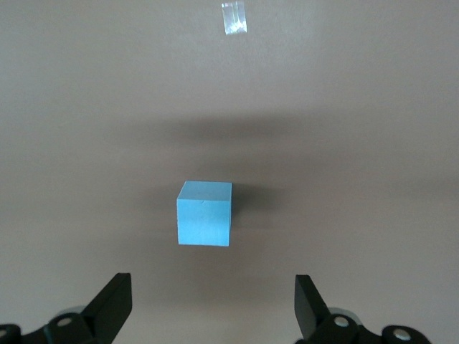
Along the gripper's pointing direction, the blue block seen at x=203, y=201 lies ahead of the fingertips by 14.6 centimetres.
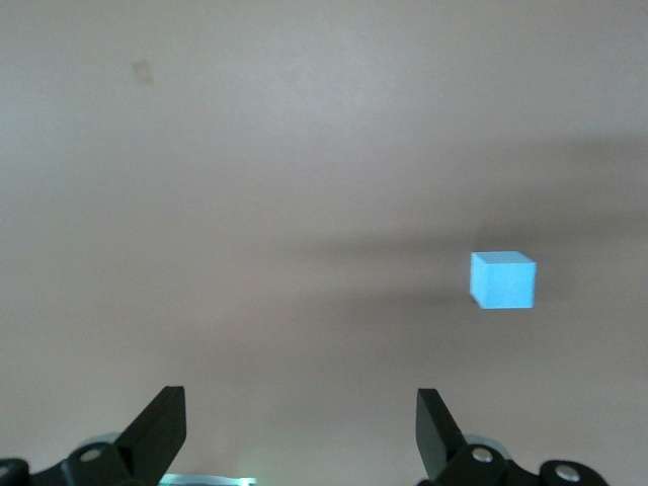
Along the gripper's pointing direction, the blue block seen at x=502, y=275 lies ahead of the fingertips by 32.8 centimetres.
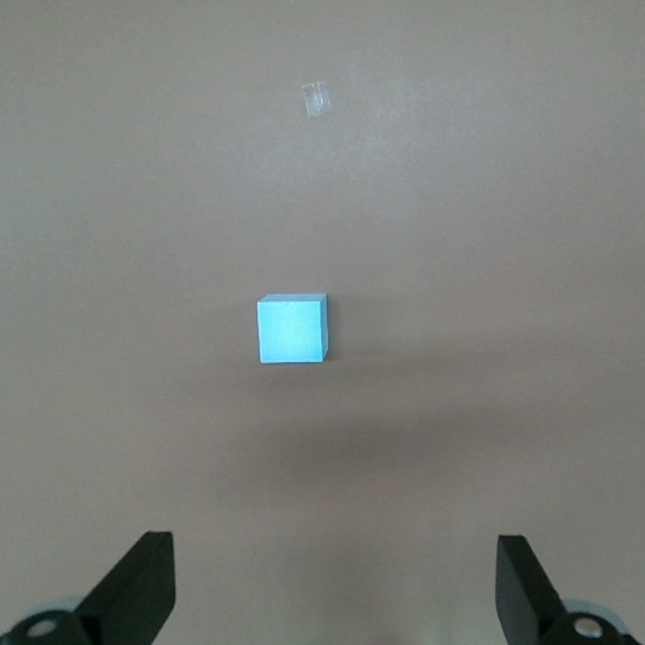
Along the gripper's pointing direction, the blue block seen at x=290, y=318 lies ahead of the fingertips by 37.7 centimetres.
